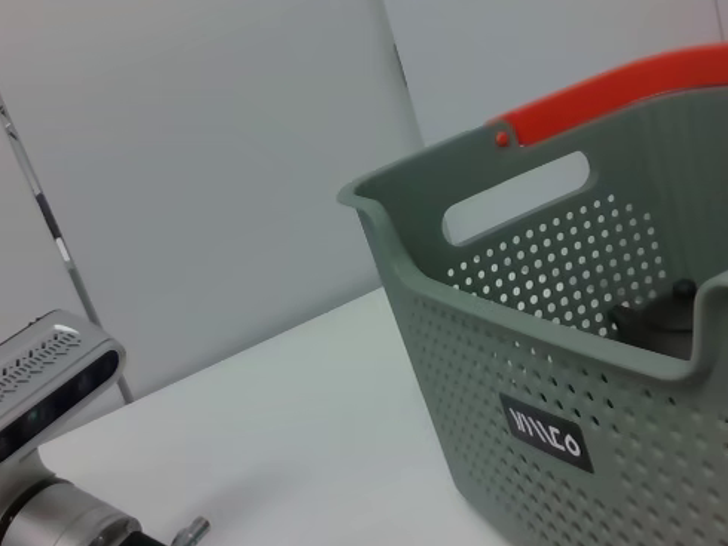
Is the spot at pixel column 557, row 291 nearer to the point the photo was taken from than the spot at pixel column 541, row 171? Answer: yes
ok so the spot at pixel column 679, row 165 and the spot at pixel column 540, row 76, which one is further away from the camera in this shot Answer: It would be the spot at pixel column 540, row 76.
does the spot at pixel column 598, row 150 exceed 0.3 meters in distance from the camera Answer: yes
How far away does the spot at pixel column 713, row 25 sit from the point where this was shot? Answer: Around 0.57 meters.
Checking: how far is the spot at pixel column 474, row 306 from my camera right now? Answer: The depth is 0.38 meters.
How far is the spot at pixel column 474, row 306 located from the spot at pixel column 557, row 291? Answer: About 0.22 meters.
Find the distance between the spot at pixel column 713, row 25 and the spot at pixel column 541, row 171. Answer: Just about 0.25 meters.
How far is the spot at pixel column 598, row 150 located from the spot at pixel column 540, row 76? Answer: Close to 0.18 meters.
